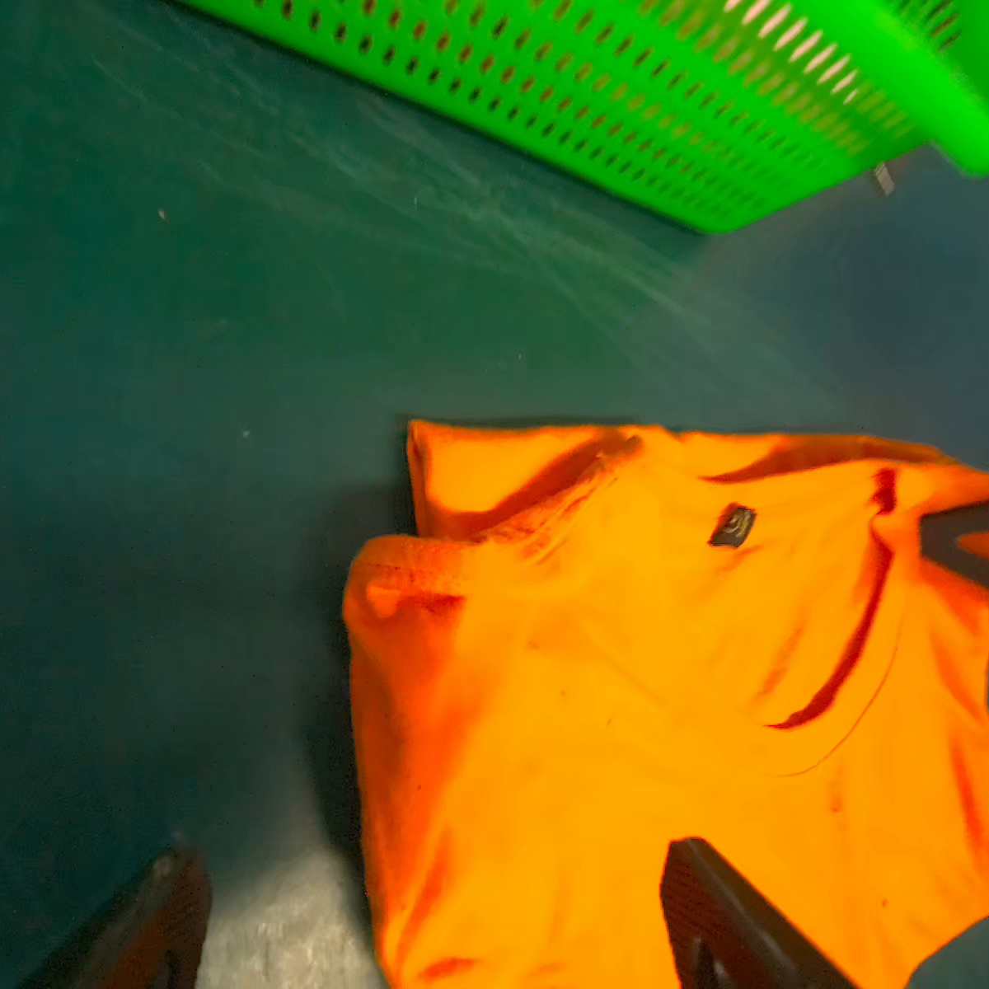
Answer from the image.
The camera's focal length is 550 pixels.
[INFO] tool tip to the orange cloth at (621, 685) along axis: 0.070 metres
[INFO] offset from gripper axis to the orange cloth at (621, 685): right: 0.057 metres, then down: 0.037 metres
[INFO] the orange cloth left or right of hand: right
